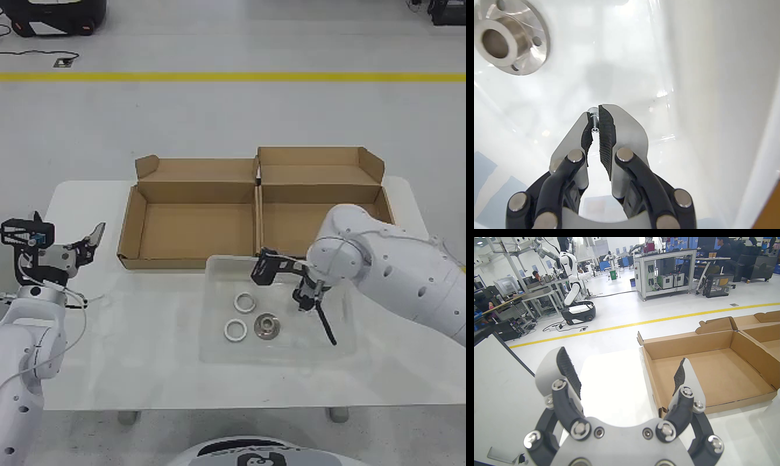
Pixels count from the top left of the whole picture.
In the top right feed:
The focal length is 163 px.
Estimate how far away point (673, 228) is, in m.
0.055
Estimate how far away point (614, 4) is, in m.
0.104
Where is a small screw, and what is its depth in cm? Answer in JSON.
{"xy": [594, 123], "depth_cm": 12.7}
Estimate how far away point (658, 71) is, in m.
0.132
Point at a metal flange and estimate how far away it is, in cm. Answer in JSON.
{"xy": [515, 40], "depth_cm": 10.1}
